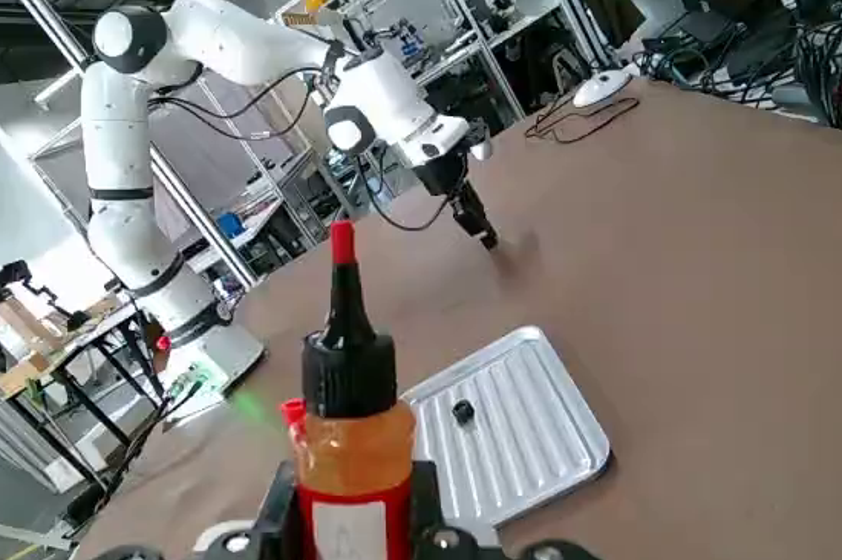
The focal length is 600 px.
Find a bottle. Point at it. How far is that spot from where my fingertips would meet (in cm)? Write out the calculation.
Where the fingertips would meet: pixel (361, 485), depth ≈ 15.6 cm
Bottle: pixel (352, 429), depth ≈ 12.6 cm
Ahead = object depth − fingertip depth = 12.6 − 15.6 = -3.0 cm
Right of the fingertips ≈ 0.0 cm
Down from the fingertips ≈ -2.2 cm
Straight-line distance = √(ahead² + right² + down²) = √((-3.0)² + 0.0² + (-2.2)²) = 3.7 cm
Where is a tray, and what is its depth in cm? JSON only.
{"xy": [533, 442], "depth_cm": 53.2}
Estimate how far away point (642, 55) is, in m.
1.32
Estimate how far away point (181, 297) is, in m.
1.08
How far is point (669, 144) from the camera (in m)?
0.93
